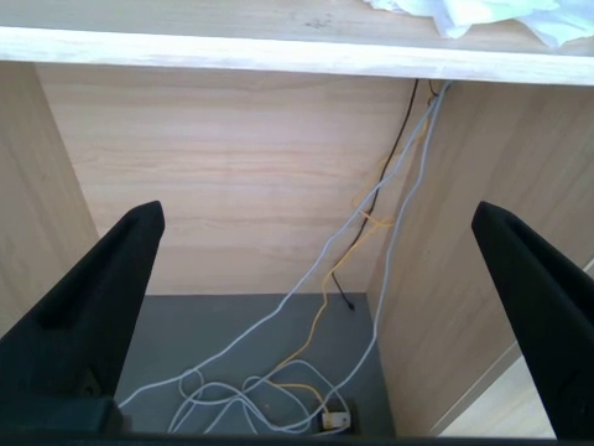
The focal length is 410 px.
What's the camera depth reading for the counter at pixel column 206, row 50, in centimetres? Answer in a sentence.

Judging by eye, the counter at pixel column 206, row 50 is 22 centimeters from the camera.

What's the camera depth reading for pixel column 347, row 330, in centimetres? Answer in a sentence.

Judging by eye, pixel column 347, row 330 is 121 centimeters from the camera.

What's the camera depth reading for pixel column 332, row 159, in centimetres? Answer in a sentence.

Judging by eye, pixel column 332, row 159 is 94 centimeters from the camera.

